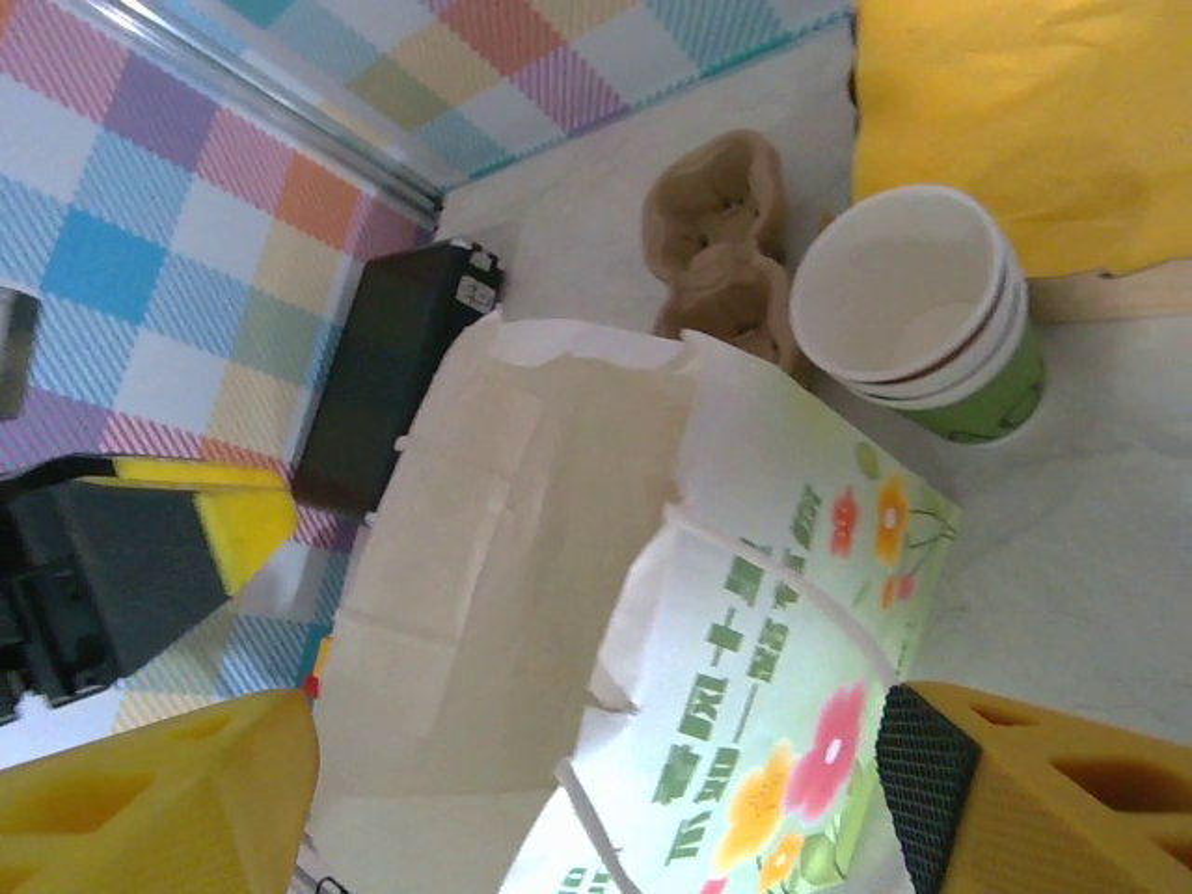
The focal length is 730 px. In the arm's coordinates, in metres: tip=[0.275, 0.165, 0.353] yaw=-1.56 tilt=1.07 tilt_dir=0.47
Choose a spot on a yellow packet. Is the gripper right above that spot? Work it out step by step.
Yellow packet: at (1043, 112)
Going straight down, the gripper lands at: (1080, 770)
Gap right in the image: about 0.074 m (measured parallel to the ground, though from here the point appears left of the landing spot)
Gap up in the image: about 0.321 m
Image right, in the arm's axes = (cos(yaw), sin(yaw)) = (cos(-1.56), sin(-1.56)) = (0.011, -1.000)
Image up, in the arm's axes = (-sin(yaw), cos(yaw)) = (1.000, 0.011)
Move = gap right * image right + gap up * image up = 0.074 * (0.011, -1.000) + 0.321 * (1.000, 0.011) = (0.322, -0.070) m
Target = tip + move = (0.275, 0.165) + (0.322, -0.070) = (0.597, 0.095) m
Length of the move = sqrt(0.322^2 + (-0.070)^2) = 0.330 m
Lined up (within 0.02 m)? 0.330 >= 0.02, so no
